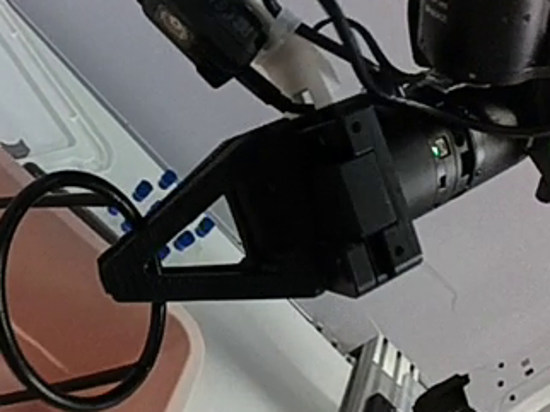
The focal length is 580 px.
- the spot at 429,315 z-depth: 70.5 centimetres.
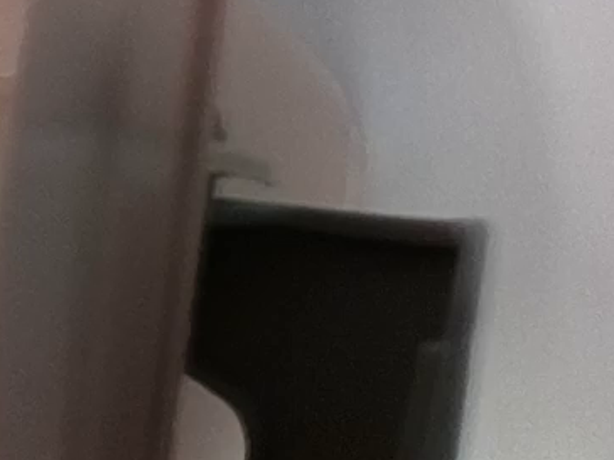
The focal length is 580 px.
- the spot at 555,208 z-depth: 16.2 centimetres.
